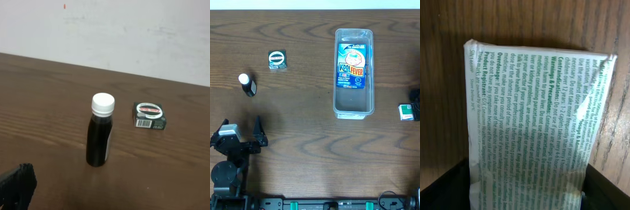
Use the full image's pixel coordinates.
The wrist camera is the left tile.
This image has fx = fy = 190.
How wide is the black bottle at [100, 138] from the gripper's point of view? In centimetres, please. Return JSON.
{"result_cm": 3.2}
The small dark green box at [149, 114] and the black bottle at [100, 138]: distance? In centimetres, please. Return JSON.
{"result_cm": 15.3}
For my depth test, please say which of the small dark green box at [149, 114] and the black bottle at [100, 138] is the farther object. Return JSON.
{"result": "small dark green box"}
